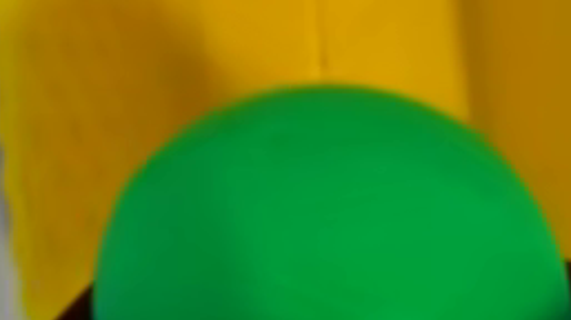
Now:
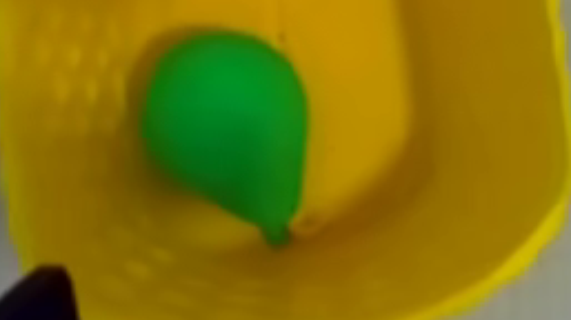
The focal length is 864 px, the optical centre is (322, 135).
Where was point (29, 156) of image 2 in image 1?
[42, 215]
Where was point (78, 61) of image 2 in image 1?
[96, 89]
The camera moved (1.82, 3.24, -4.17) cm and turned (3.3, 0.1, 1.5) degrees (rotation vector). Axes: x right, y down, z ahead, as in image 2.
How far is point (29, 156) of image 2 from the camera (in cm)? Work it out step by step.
Match in image 1: (42, 215)
Lens distortion: too large to triangulate
Depth by eye ≈ 28.5 cm
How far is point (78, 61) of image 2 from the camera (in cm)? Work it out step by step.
Match in image 1: (96, 89)
Lens distortion: too large to triangulate
Depth by eye ≈ 33.5 cm
